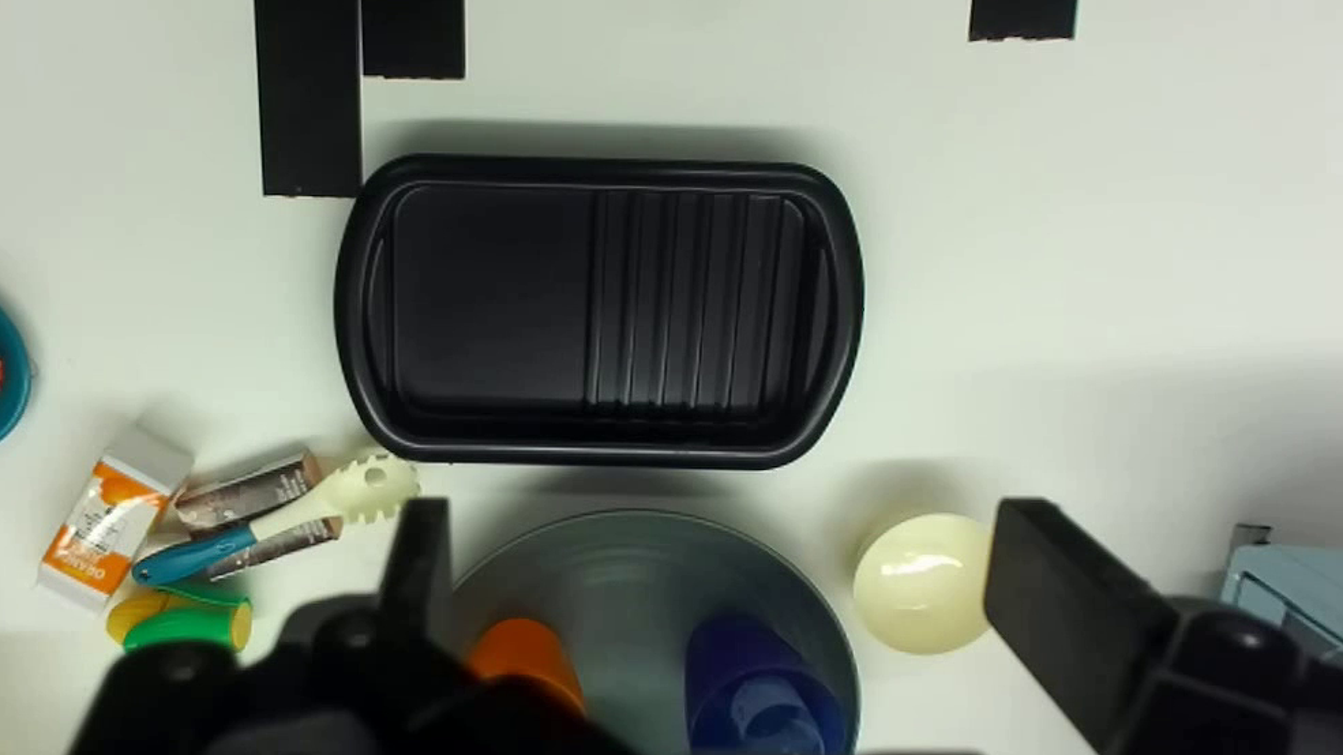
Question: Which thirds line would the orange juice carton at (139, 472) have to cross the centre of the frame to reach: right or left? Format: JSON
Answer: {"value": "right"}

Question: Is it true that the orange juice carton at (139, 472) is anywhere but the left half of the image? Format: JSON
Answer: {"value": "no"}

